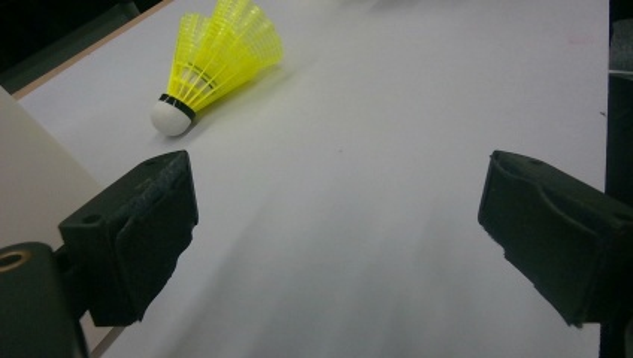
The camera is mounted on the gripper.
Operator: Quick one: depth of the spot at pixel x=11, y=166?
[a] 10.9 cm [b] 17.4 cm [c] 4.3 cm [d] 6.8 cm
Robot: [a]
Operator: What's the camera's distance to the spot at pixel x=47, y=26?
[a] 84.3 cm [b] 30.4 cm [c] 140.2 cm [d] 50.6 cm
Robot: [c]
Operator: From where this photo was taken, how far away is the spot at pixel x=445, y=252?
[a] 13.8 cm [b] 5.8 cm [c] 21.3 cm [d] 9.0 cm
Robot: [a]
